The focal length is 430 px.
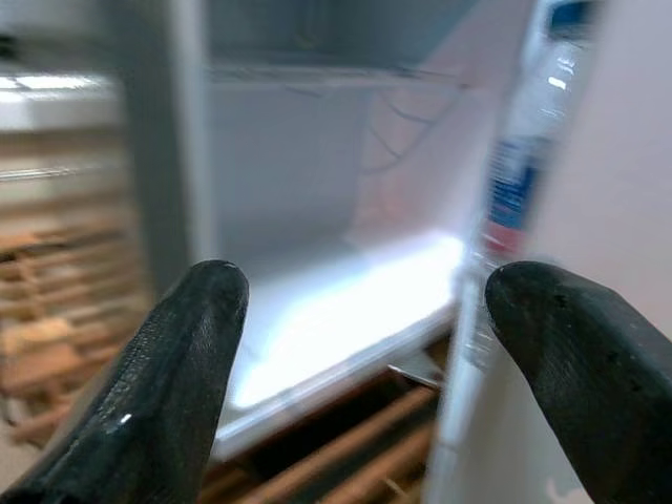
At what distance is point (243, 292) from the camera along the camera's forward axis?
0.10 meters

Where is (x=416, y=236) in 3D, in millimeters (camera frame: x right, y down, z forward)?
(100, -10, 536)

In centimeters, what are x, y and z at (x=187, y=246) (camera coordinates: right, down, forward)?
(-6.6, 0.1, 18.7)

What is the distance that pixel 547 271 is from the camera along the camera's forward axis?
85 millimetres

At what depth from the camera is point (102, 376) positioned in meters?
0.06

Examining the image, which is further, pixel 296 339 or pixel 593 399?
pixel 296 339

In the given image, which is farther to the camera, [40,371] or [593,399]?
[40,371]

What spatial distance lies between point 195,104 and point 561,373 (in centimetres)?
14.7

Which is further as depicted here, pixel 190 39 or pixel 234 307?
pixel 190 39

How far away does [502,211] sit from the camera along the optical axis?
26.0cm

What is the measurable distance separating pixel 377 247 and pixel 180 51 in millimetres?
379

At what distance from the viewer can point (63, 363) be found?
35.9 centimetres

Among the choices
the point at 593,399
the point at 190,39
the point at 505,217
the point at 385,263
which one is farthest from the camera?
the point at 385,263

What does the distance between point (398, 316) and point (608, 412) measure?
343 mm

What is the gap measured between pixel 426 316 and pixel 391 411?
9.9cm

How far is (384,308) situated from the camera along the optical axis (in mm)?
415

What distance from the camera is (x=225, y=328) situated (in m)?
0.09

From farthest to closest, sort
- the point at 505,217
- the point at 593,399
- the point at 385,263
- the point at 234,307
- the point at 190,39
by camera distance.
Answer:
the point at 385,263 → the point at 505,217 → the point at 190,39 → the point at 234,307 → the point at 593,399

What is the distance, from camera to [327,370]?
34.1cm

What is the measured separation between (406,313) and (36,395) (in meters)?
0.33

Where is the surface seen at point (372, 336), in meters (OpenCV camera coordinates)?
(0.031, 0.082, 0.379)

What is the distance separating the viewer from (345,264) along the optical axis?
472 millimetres
